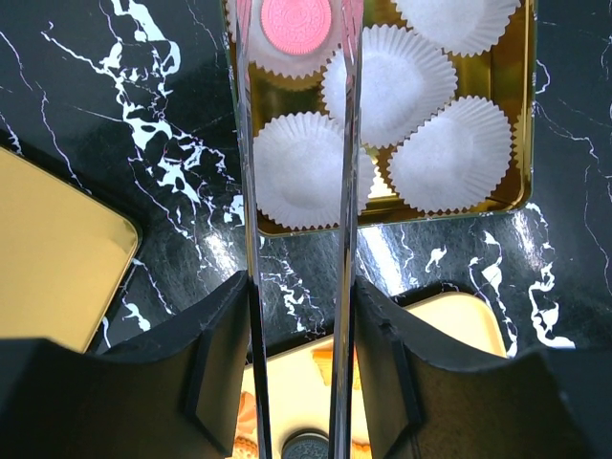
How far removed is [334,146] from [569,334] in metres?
0.25

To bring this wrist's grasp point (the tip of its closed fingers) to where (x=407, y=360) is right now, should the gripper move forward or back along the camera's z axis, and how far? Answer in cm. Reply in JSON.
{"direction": "back", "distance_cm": 7.7}

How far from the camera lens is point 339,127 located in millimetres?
231

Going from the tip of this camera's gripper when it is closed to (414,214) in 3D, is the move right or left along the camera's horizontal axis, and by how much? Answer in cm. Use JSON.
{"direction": "right", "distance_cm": 7.0}

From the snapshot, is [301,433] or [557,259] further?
[301,433]

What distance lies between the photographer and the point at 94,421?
4.5 cm

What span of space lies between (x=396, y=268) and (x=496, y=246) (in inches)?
3.08

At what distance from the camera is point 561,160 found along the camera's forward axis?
269 mm

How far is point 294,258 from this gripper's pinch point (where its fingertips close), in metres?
0.13

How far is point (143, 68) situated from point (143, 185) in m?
0.08

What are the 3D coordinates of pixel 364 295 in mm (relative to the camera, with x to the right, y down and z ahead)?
(18, 20, 120)

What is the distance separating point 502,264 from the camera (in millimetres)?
286

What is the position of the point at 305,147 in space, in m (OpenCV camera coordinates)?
(-0.001, -0.054, 0.235)

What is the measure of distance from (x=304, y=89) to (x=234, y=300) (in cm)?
17.4

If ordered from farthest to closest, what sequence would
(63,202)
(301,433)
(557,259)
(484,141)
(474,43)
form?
(301,433), (557,259), (63,202), (484,141), (474,43)

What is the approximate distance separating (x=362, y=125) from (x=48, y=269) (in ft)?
0.83

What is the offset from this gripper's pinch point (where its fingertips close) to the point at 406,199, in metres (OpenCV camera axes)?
(0.067, -0.041, 0.093)

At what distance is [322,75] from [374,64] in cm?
3.2

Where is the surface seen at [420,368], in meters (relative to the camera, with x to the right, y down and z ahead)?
(0.019, 0.023, 0.063)

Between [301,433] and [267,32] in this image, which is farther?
[301,433]

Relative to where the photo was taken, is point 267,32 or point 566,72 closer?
point 267,32

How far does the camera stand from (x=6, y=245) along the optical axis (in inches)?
10.75

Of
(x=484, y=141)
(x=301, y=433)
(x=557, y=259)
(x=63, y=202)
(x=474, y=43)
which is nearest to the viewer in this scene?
(x=474, y=43)

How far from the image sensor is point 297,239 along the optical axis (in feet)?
0.91

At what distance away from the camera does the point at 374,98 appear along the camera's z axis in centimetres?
22.8

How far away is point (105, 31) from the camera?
24.4 centimetres

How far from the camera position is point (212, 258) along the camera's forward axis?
28.0 cm
